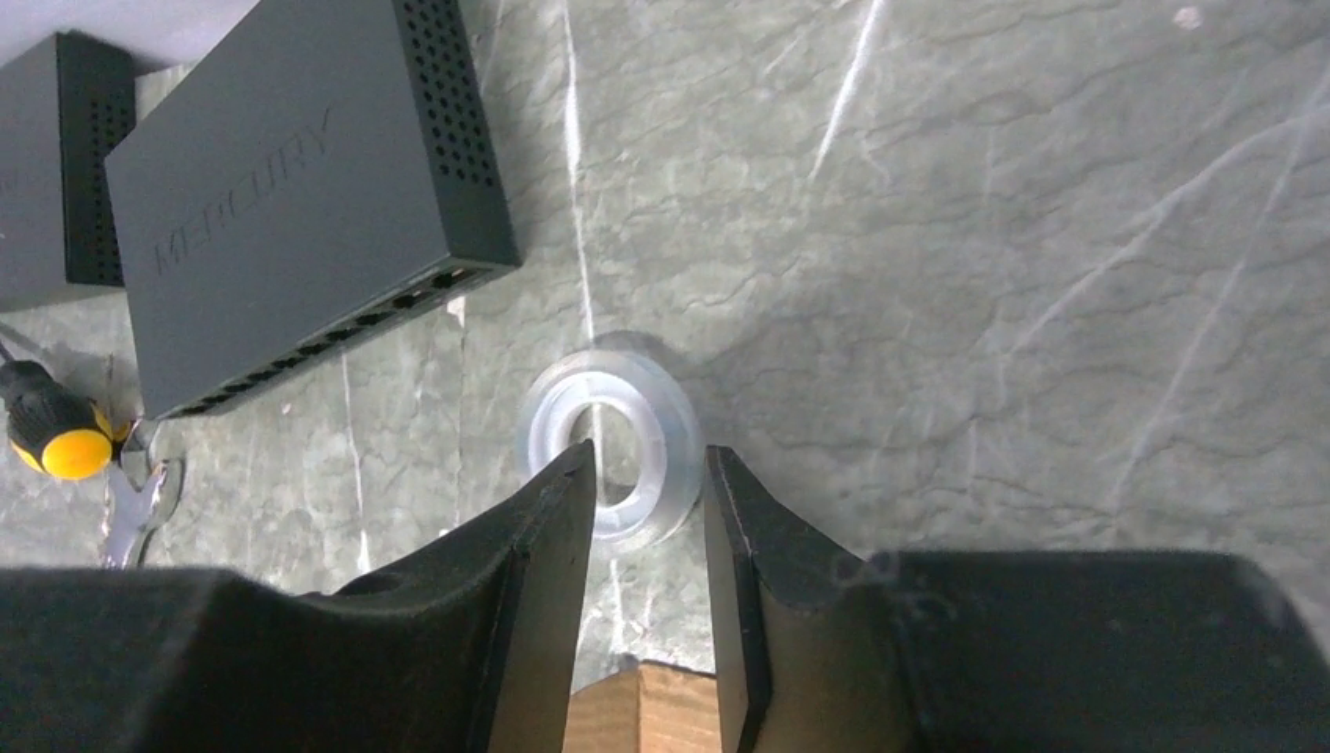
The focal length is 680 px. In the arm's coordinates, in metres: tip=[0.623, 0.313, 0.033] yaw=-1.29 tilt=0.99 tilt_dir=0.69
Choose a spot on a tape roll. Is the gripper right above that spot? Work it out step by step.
Tape roll: at (598, 377)
Where the gripper would land: (667, 455)
Error right in the image: about -0.017 m
Error up in the image: about 0.017 m
Image right, in the arm's axes = (cos(yaw), sin(yaw)) = (cos(-1.29), sin(-1.29)) = (0.277, -0.961)
Image up, in the arm's axes = (-sin(yaw), cos(yaw)) = (0.961, 0.277)
Move = error right * image right + error up * image up = -0.017 * (0.277, -0.961) + 0.017 * (0.961, 0.277) = (0.012, 0.021) m
Goal = tip + move = (0.623, 0.313) + (0.012, 0.021) = (0.635, 0.334) m
Distance to move = sqrt(0.012^2 + 0.021^2) = 0.024 m
Lined up (within 0.02 m)? 0.024 >= 0.02, so no
